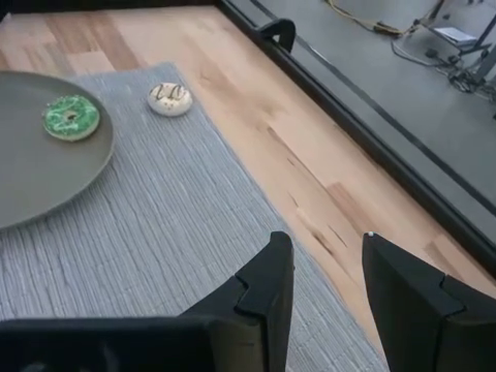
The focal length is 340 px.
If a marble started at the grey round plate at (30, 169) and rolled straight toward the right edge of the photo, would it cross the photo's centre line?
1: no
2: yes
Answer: 2
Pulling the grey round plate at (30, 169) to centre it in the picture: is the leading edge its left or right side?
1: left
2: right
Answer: 2
